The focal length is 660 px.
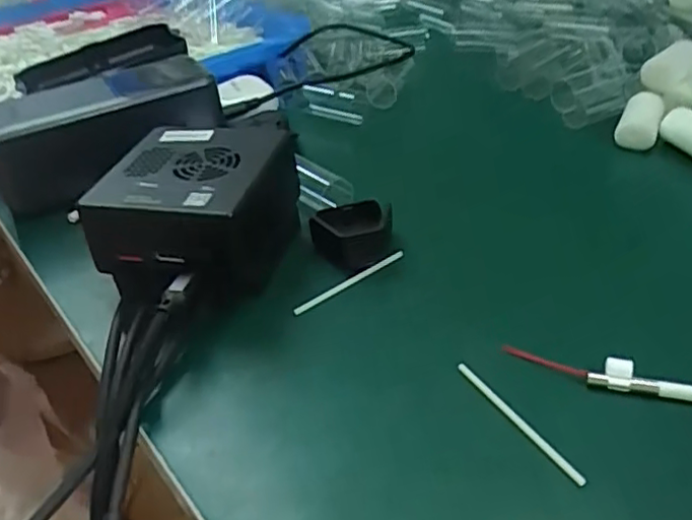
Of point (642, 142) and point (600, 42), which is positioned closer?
point (642, 142)

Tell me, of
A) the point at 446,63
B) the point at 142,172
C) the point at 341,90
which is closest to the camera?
the point at 142,172

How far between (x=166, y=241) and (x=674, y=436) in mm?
206

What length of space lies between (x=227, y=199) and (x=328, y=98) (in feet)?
0.653

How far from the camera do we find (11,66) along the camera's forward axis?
1.696ft

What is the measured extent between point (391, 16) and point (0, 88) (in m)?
0.357

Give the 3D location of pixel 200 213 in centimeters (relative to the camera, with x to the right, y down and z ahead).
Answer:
(-5.8, -1.8, 26.2)

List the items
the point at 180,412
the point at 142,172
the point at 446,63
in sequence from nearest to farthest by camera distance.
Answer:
the point at 180,412 → the point at 142,172 → the point at 446,63

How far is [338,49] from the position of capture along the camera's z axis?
0.536 meters

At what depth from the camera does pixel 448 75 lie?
0.537 m

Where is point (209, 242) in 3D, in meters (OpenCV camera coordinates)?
(-0.056, -0.007, 0.268)

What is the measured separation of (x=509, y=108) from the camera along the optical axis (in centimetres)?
53.1

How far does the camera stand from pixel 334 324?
288mm

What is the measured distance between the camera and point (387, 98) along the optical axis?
1.545 feet

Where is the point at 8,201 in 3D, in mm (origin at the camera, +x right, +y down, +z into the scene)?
(-184, -32, 357)

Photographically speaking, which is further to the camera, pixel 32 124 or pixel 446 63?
pixel 446 63

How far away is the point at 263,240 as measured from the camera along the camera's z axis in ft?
0.951

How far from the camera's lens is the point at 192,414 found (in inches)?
10.27

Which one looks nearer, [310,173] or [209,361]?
[209,361]

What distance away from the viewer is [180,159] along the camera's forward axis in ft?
0.970

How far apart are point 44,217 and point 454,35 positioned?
35.0cm

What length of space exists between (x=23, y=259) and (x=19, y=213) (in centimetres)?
3.7

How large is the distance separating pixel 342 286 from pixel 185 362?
74mm
